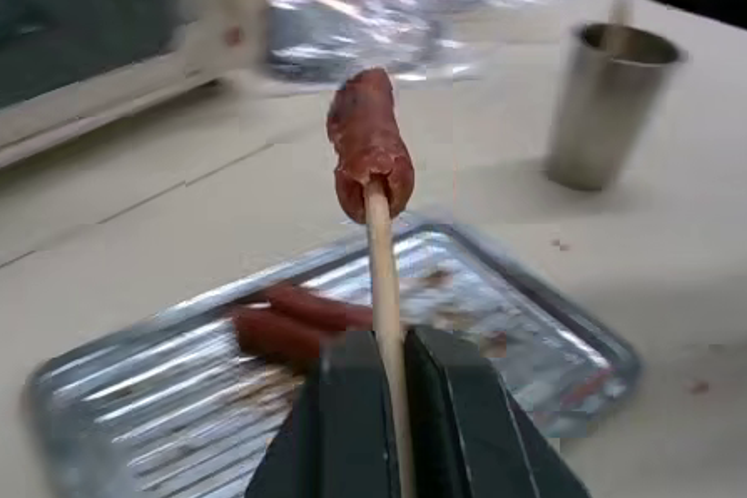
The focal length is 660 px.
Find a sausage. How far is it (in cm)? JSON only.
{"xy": [363, 127], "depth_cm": 14.8}
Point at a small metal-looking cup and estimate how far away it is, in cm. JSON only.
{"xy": [610, 94], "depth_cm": 37.8}
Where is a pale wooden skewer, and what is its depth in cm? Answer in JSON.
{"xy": [376, 211], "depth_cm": 13.0}
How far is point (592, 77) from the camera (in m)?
0.38
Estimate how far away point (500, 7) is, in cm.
59.2
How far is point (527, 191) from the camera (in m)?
0.40
